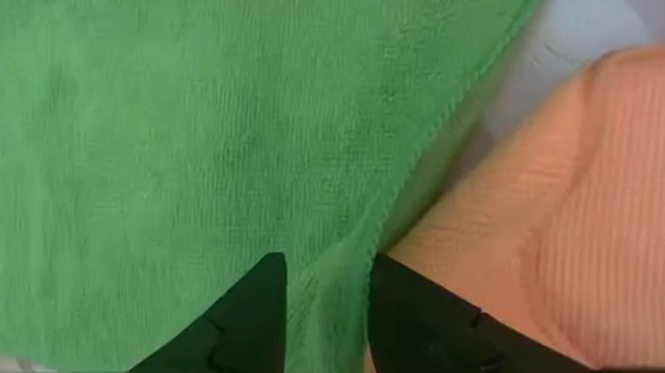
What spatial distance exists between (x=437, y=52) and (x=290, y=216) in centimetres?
6.6

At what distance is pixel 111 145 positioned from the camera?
18.1cm

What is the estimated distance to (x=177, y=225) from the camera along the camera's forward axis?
172mm

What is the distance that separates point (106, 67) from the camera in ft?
0.59

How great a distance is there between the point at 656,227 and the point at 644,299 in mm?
17

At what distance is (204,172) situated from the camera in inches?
6.56

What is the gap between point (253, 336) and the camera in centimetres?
6.6

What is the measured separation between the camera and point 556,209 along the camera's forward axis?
0.13 metres

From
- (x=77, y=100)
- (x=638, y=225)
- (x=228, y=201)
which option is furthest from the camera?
(x=77, y=100)

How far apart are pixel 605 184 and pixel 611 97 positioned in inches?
0.81

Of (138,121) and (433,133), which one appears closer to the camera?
(433,133)

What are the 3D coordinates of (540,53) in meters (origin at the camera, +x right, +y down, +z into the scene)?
(0.054, -0.035, 0.136)

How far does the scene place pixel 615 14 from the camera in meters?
0.13

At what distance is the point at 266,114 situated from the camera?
15.9 centimetres

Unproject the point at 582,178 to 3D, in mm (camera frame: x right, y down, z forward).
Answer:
(59, -2, 124)

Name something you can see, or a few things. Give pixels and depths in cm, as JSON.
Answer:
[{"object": "orange towel", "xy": [638, 213], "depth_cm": 12.1}]

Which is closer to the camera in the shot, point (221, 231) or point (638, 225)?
point (638, 225)

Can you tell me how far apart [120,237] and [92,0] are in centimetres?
9.3
